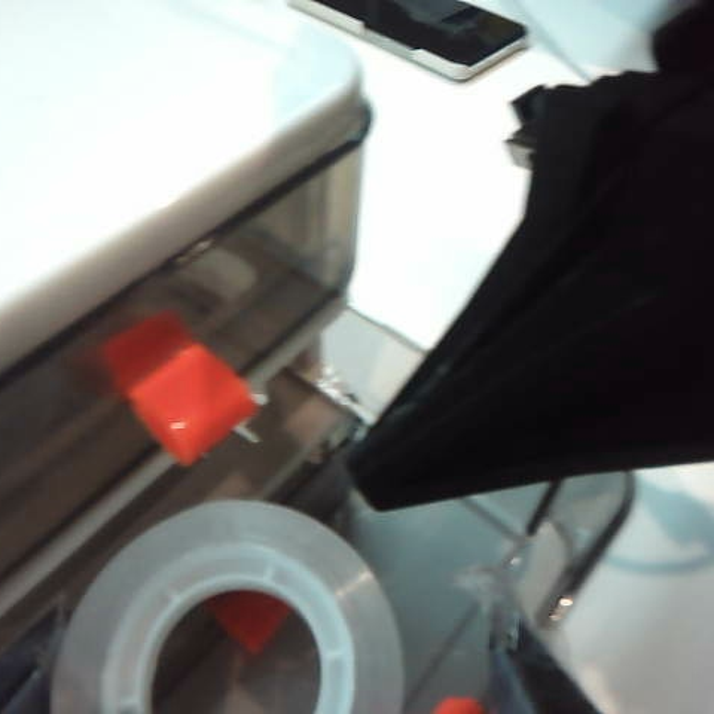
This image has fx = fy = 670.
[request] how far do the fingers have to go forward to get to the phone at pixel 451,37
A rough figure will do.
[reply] 17 in
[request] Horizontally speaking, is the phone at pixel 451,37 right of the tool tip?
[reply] yep
